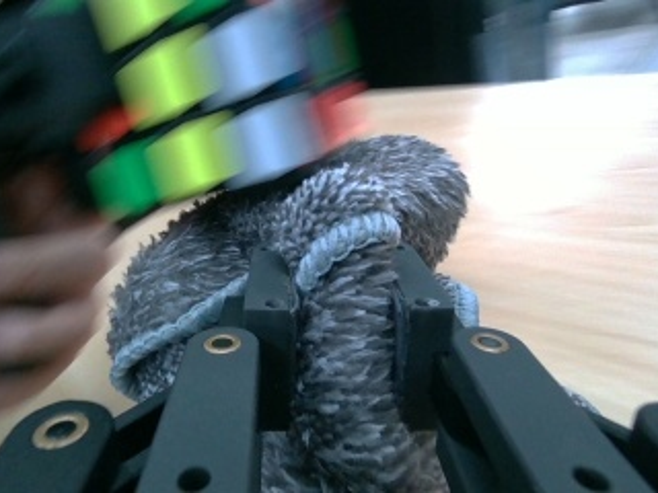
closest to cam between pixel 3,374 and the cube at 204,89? the cube at 204,89
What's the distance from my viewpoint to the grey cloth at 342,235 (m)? around 0.09 m
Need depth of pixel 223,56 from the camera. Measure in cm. around 9 cm
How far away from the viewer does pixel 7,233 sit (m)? around 0.15 m
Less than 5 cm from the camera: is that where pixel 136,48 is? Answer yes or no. no
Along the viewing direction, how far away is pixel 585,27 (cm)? around 298 cm
